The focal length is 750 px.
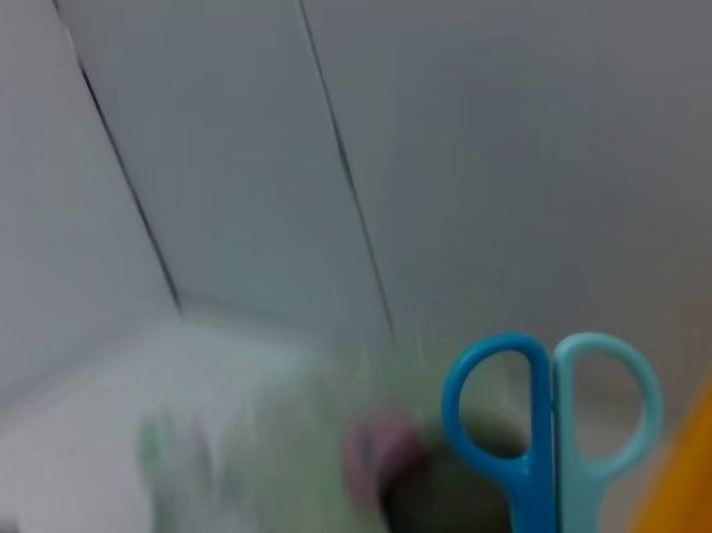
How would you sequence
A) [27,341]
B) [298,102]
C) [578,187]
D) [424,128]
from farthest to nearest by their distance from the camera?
1. [27,341]
2. [298,102]
3. [424,128]
4. [578,187]

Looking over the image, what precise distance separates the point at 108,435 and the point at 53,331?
232 millimetres

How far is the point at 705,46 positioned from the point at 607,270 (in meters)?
0.162

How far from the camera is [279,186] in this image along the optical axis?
72.1cm

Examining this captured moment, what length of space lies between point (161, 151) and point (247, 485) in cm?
44.2

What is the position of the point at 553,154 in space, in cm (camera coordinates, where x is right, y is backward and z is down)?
(13.0, -49.5, -7.4)

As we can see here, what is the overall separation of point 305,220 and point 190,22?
20.8 centimetres

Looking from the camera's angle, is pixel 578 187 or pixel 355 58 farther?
pixel 355 58

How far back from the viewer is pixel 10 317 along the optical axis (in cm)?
86.1

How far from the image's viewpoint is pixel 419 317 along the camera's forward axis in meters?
0.667

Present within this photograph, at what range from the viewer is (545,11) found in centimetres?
45.3

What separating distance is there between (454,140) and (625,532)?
283 millimetres

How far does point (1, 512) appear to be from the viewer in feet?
2.128

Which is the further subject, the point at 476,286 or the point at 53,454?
the point at 53,454

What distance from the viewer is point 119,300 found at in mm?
948

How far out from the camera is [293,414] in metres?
0.597

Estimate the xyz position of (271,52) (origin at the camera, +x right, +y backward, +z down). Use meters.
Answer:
(-0.072, -0.640, -0.181)

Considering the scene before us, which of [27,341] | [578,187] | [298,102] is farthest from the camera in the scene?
[27,341]

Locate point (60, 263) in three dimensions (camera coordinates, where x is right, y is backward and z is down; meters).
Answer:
(-0.347, -0.894, -0.004)

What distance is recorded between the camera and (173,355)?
839 millimetres

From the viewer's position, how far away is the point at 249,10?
0.632 meters

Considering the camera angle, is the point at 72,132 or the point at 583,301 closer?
the point at 583,301

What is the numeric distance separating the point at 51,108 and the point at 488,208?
0.562 m
